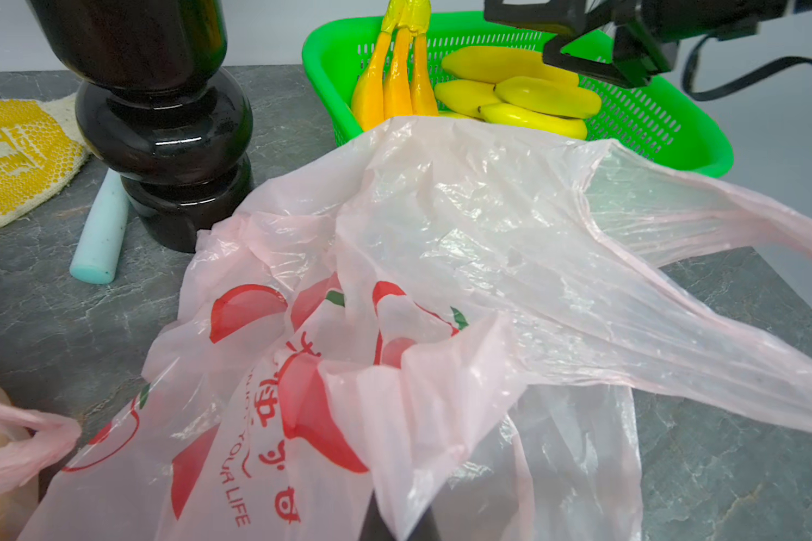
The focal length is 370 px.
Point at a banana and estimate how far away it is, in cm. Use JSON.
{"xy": [552, 99], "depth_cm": 37.3}
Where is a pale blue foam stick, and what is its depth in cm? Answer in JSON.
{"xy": [95, 257], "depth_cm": 25.9}
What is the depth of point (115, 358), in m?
0.249
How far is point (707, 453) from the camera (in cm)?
29.7
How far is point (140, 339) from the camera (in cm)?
25.8
